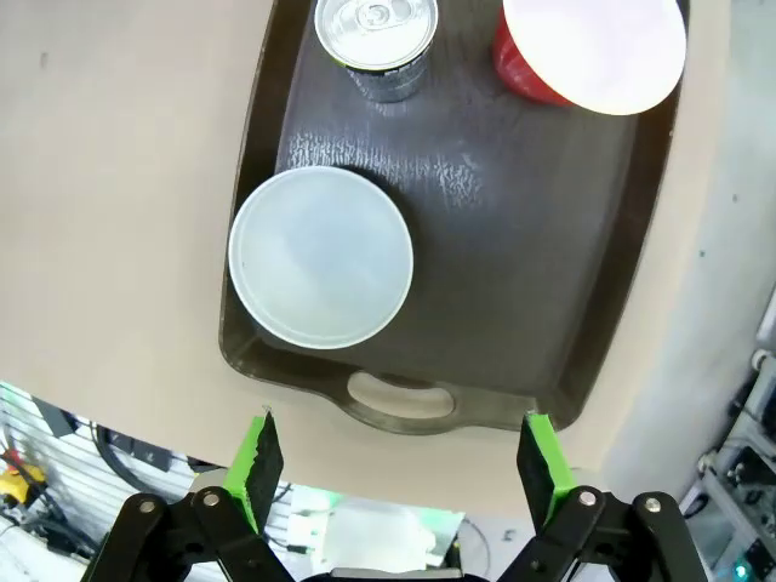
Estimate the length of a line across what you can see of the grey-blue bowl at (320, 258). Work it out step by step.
Actual span ≈ 11.5 cm
Edge pixels: (320, 166), (320, 349)
Apparent span = 349 - 166 = 183 px
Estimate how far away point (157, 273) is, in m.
0.321
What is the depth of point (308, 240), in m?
0.307
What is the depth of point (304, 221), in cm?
29.9
